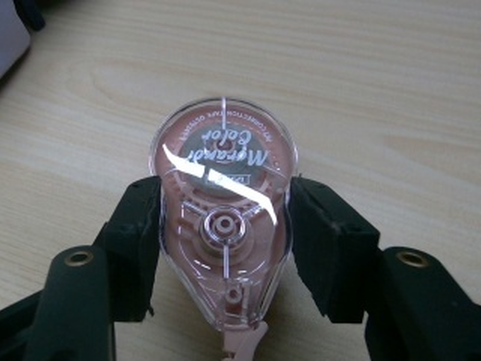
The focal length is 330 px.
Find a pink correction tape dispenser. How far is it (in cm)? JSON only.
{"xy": [221, 152], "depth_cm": 9.5}
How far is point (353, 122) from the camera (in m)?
0.159
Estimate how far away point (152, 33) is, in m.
0.202
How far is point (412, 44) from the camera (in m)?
0.189
